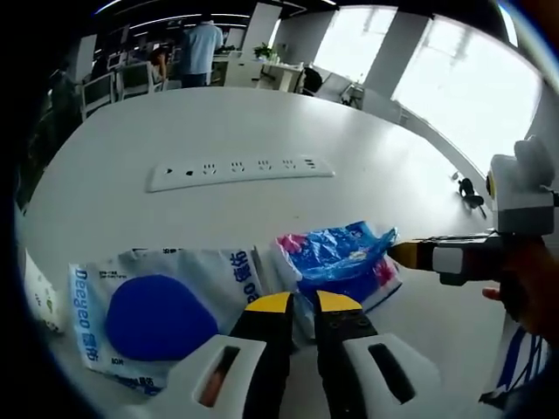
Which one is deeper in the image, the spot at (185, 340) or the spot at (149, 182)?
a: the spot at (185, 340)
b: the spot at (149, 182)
b
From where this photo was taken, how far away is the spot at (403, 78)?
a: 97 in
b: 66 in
b
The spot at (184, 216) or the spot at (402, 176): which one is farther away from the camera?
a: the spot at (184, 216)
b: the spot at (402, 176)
b
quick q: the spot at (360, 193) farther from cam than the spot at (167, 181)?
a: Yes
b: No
a
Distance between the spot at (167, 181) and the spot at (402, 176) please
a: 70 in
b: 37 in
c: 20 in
c
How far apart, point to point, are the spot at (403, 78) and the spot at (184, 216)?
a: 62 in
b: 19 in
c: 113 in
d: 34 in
c
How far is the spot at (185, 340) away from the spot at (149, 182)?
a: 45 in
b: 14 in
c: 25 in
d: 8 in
d
